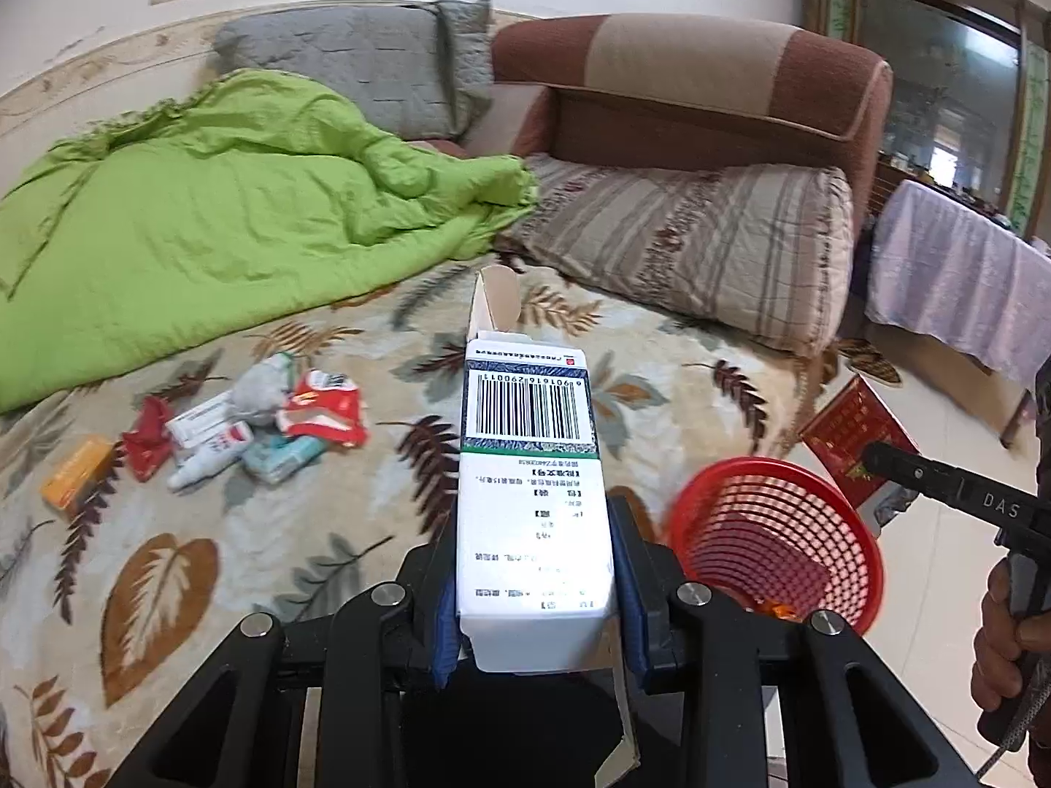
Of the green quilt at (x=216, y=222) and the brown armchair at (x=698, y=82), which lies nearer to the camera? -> the green quilt
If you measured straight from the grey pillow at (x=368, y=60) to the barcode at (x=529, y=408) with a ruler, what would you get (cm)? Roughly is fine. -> 100 cm
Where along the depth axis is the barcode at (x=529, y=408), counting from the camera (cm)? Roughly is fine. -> 11 cm
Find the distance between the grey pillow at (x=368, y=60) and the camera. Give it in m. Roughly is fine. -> 0.71 m
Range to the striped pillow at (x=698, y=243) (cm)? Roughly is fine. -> 63 cm
